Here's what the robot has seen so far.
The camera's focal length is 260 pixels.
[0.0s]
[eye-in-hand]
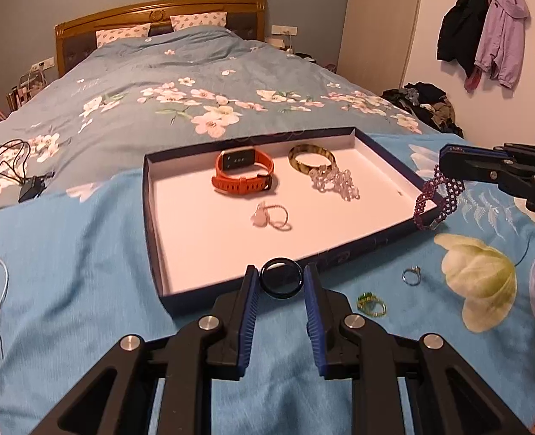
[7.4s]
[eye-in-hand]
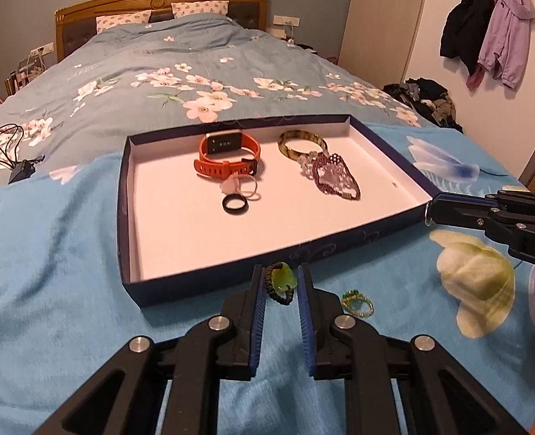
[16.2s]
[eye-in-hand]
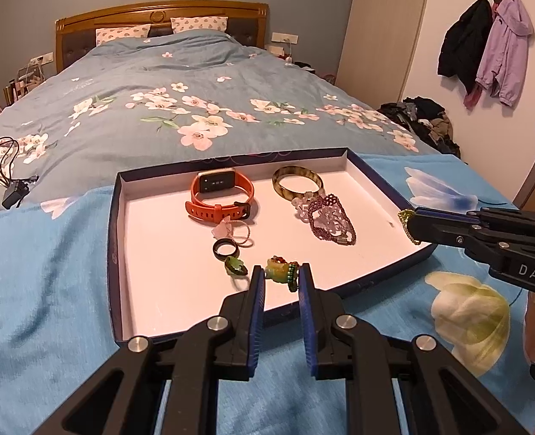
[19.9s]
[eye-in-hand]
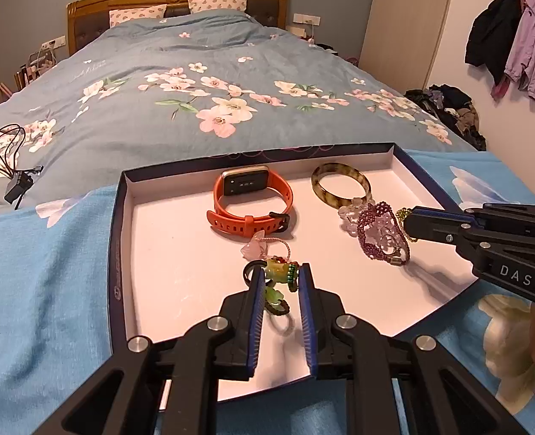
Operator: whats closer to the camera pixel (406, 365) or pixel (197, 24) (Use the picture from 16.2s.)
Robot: Should be pixel (406, 365).
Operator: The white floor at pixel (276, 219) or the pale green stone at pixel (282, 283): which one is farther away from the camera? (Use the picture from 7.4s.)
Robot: It's the white floor.
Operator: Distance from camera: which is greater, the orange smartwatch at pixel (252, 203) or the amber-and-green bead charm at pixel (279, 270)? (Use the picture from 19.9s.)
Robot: That would be the orange smartwatch.
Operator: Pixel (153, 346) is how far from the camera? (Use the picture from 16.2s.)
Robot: Its depth is about 71 millimetres.
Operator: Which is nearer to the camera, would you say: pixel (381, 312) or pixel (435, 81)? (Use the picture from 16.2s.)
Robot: Pixel (381, 312) is closer to the camera.
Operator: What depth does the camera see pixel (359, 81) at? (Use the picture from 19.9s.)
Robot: Depth: 877 millimetres.
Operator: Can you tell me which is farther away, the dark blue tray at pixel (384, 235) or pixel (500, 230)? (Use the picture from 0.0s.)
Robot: Pixel (500, 230) sits farther back.
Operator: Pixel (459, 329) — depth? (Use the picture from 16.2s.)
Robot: Estimated at 181 millimetres.
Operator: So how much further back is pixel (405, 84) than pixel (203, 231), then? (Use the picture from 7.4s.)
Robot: by 1222 millimetres
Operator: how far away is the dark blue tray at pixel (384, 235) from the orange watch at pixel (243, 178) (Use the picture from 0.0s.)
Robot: Close to 148 millimetres.
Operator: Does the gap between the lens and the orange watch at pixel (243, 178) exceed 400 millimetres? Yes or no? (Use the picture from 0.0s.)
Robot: No.
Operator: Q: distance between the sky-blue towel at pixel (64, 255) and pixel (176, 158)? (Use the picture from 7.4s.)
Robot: Roughly 161 millimetres in a straight line.
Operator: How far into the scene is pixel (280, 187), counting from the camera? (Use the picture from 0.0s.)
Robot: 290 millimetres from the camera.
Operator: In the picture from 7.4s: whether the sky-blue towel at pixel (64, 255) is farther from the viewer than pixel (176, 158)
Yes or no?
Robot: No.
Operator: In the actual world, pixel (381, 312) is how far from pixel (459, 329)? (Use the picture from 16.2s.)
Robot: Straight line: 88 millimetres.
